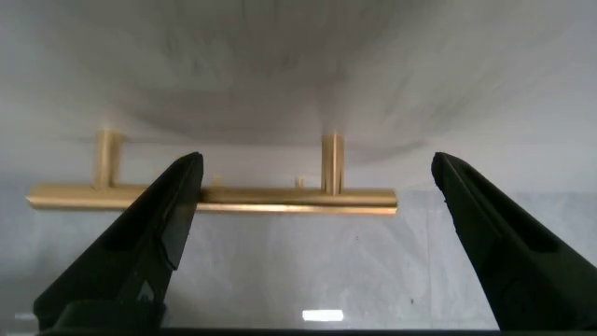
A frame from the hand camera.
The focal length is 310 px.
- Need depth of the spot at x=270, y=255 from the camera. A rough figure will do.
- 21 in
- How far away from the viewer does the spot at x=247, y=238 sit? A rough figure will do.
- 21 in
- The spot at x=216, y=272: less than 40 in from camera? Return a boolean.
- True
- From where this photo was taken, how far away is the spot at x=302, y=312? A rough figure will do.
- 21 in
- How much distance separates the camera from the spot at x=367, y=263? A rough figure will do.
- 21 in
